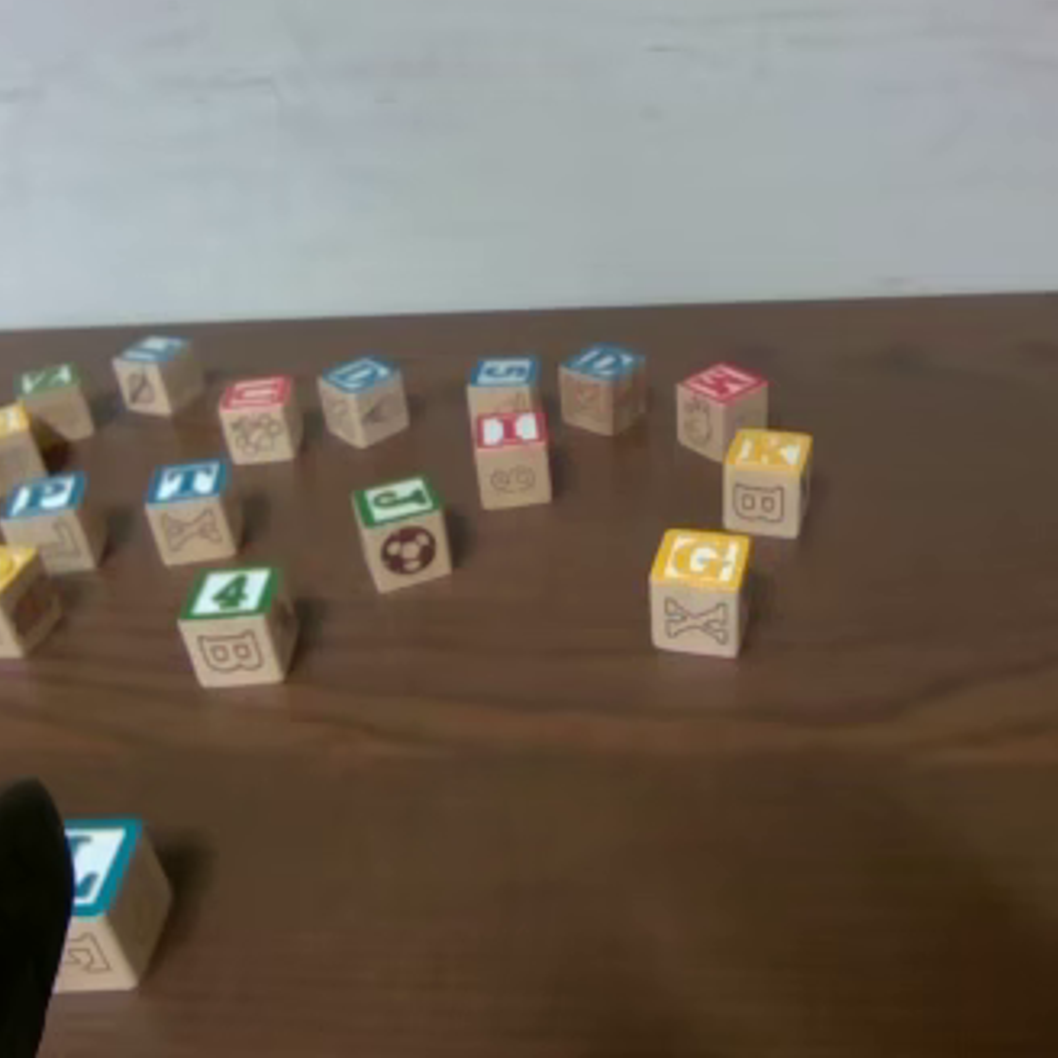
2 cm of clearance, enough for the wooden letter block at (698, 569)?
No

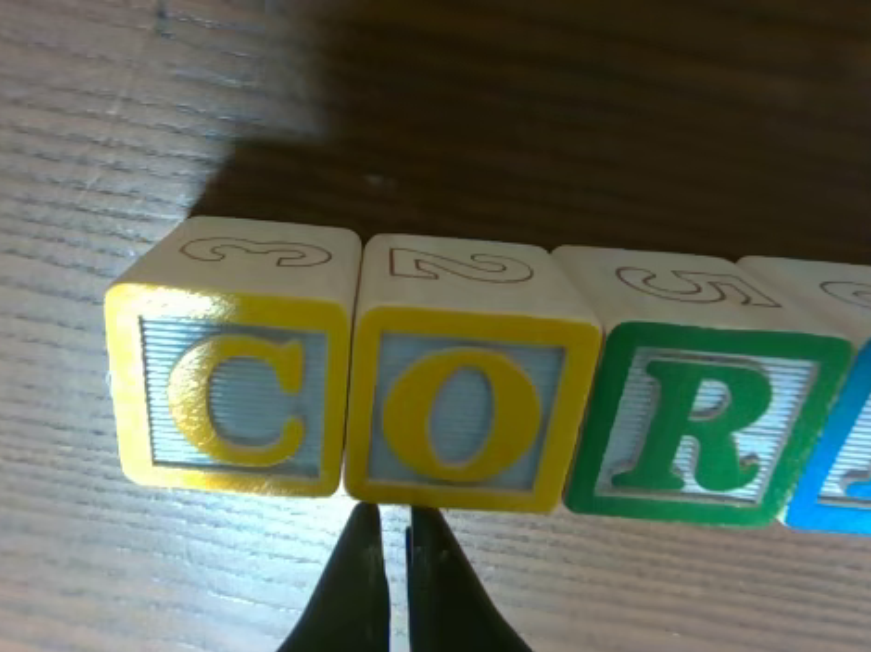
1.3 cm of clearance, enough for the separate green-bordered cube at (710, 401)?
No

